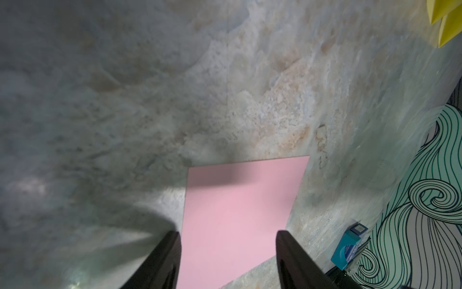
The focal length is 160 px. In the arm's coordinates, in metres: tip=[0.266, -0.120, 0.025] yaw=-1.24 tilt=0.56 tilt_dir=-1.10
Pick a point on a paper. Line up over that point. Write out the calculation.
Paper: pixel (237, 207)
Where the gripper would land: (212, 216)
Offset right in the image ~ 0.021 m
Offset up in the image ~ -0.003 m
Image right, in the arm's axes = (cos(yaw), sin(yaw)) = (cos(-1.24), sin(-1.24)) = (0.325, -0.946)
Image up, in the arm's axes = (-sin(yaw), cos(yaw)) = (0.946, 0.325)
Move = offset right * image right + offset up * image up = 0.021 * (0.325, -0.946) + (-0.003) * (0.946, 0.325) = (0.004, -0.021) m
Goal = tip + move = (0.266, -0.120) + (0.004, -0.021) = (0.270, -0.141) m
Length of the move = sqrt(0.004**2 + (-0.021)**2) = 0.021 m
Lined up before moving (within 0.02 m)? 0.021 >= 0.02, so no
